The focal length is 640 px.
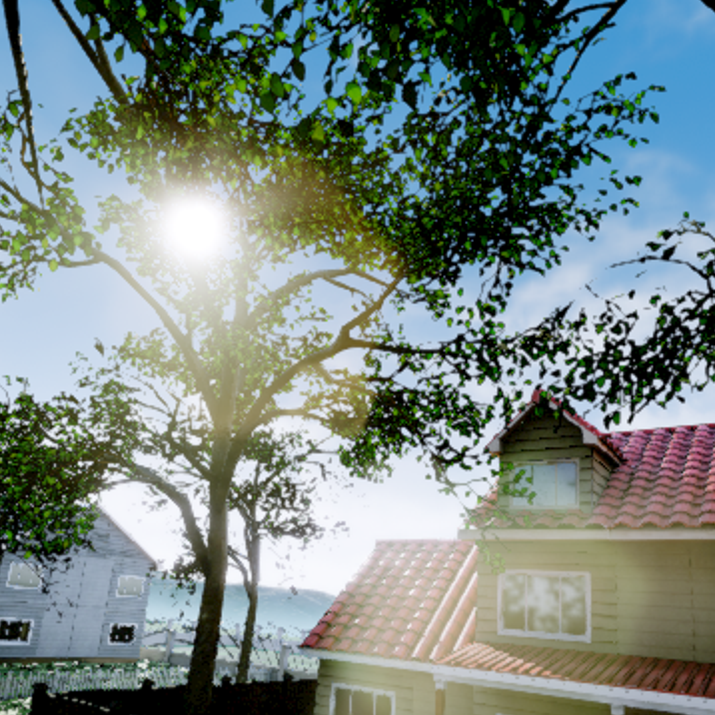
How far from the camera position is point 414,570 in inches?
702

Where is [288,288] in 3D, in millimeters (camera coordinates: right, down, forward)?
(-1996, -1863, 19383)

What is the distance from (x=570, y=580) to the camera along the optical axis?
1278 cm

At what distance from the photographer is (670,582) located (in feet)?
38.3

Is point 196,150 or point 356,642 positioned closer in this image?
point 196,150

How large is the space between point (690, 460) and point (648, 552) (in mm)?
3005

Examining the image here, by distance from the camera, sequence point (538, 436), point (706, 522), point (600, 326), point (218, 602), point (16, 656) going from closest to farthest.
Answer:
1. point (600, 326)
2. point (706, 522)
3. point (538, 436)
4. point (218, 602)
5. point (16, 656)

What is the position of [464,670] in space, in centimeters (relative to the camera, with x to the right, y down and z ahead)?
(203, 590, 1125)

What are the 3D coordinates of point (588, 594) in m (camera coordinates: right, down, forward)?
(4.73, 4.88, 12.41)

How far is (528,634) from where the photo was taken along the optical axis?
1276 cm

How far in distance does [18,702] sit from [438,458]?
20.4m

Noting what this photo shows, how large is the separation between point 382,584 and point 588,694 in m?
8.32

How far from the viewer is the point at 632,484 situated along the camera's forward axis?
13.7 m

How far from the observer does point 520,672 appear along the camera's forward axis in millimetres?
10705

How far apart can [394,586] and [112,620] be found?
28.7 metres

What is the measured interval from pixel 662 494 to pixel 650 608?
239cm

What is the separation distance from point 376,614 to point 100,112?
13.0 metres

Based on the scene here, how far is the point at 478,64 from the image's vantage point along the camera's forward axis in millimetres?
5270

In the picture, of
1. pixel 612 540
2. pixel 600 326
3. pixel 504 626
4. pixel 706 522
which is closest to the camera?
pixel 600 326

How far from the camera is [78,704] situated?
12.7 m

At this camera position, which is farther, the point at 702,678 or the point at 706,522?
the point at 706,522

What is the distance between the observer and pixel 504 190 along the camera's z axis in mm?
7711
